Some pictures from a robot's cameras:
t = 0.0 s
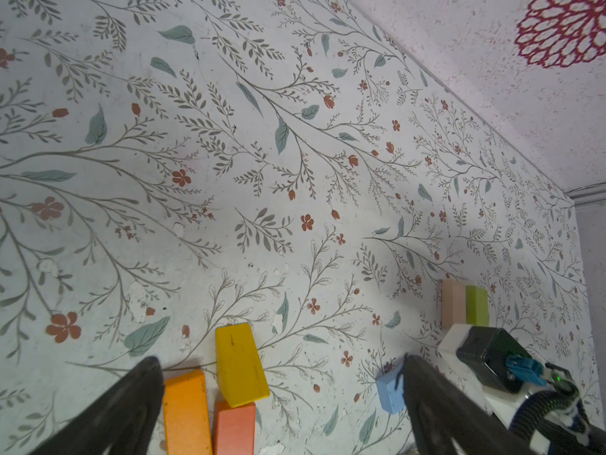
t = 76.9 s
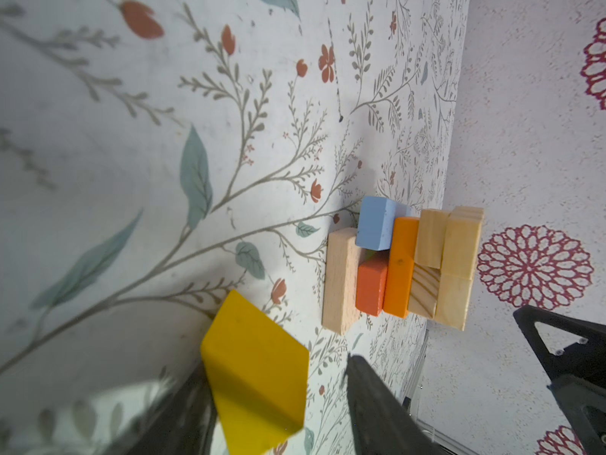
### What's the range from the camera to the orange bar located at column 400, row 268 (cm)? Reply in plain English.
16.2 cm, roughly.

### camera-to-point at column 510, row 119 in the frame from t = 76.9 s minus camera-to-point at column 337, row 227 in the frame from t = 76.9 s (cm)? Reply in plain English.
It's 35.7 cm deeper.

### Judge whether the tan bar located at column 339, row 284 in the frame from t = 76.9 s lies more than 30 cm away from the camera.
No.

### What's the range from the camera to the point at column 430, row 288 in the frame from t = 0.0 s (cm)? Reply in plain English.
The depth is 35.0 cm.

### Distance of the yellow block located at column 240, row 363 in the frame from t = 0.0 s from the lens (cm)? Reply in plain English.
It's about 19.1 cm away.

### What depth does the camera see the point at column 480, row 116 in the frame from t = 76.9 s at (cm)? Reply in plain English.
I'd estimate 54.9 cm.

